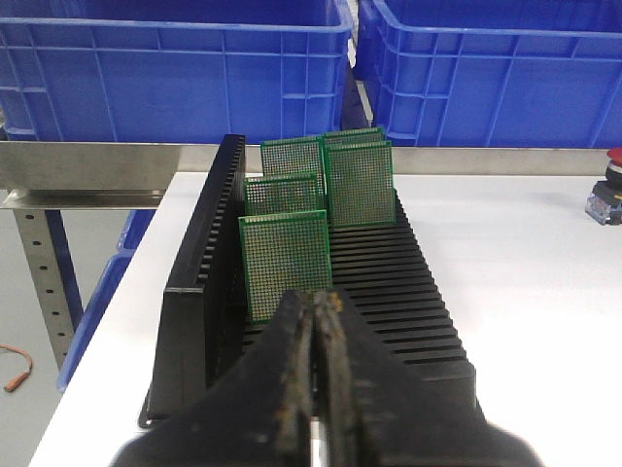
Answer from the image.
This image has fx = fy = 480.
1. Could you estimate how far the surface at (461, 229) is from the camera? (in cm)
50.4 cm
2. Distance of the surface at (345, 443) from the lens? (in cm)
7.5 cm
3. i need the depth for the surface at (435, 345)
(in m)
0.302 m
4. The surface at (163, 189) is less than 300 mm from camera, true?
No
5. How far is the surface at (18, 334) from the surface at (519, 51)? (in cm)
154.7 cm
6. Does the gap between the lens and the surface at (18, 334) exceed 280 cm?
No
